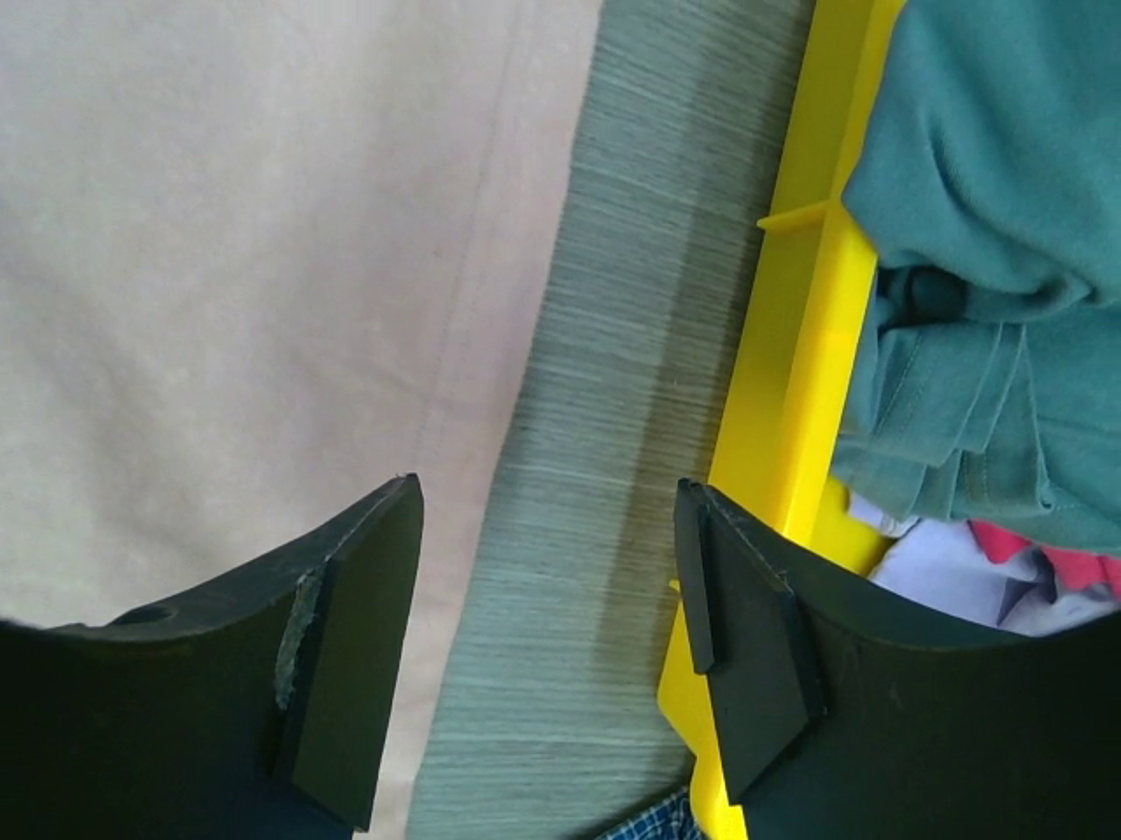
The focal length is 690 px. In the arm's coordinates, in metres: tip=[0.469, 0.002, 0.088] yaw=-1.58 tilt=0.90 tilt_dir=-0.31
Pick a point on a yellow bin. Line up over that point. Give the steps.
Yellow bin: pixel (815, 270)
Where the gripper would land: (477, 469)
Offset right in the picture ≈ 0.081 m
Offset up in the picture ≈ 0.058 m
Picture right, in the arm's axes = (cos(yaw), sin(yaw)) = (cos(-1.58), sin(-1.58)) = (-0.009, -1.000)
Picture up, in the arm's axes = (-sin(yaw), cos(yaw)) = (1.000, -0.009)
Move = offset right × picture right + offset up × picture up = 0.081 × (-0.009, -1.000) + 0.058 × (1.000, -0.009) = (0.057, -0.082) m
Goal = tip + move = (0.469, 0.002) + (0.057, -0.082) = (0.526, -0.080) m
Distance to move = √(0.057² + (-0.082)²) = 0.100 m
Lined up to begin with (within 0.02 m)? 0.100 ≥ 0.02, so no
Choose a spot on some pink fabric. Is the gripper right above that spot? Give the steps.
Pink fabric: pixel (1079, 569)
Where the gripper would land: (477, 469)
Offset right in the picture ≈ 0.214 m
Offset up in the picture ≈ -0.040 m
Picture right, in the arm's axes = (cos(yaw), sin(yaw)) = (cos(-1.58), sin(-1.58)) = (-0.009, -1.000)
Picture up, in the arm's axes = (-sin(yaw), cos(yaw)) = (1.000, -0.009)
Move = offset right × picture right + offset up × picture up = 0.214 × (-0.009, -1.000) + (-0.040) × (1.000, -0.009) = (-0.042, -0.214) m
Goal = tip + move = (0.469, 0.002) + (-0.042, -0.214) = (0.427, -0.212) m
Distance to move = √((-0.042)² + (-0.214)²) = 0.218 m
Lined up (within 0.02 m)? 0.218 ≥ 0.02, so no
